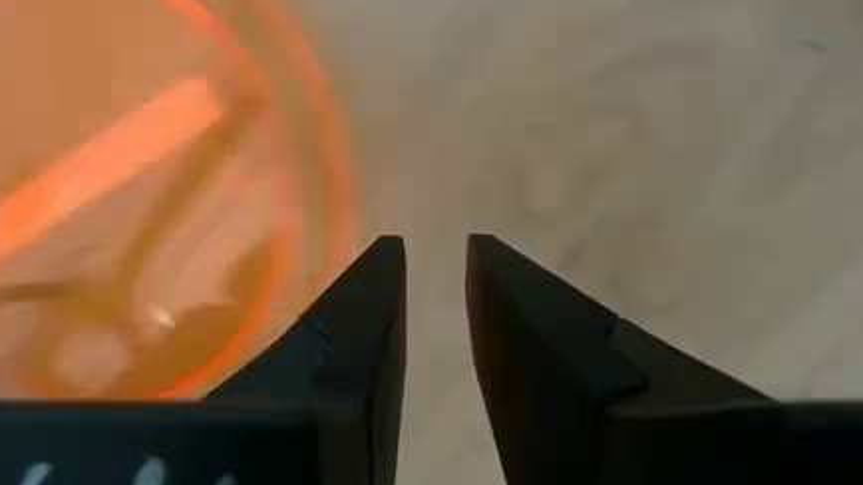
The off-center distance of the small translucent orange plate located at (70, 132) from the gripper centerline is 3.5 inches to the left.
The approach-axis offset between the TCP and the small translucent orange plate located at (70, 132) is 2.5 inches.
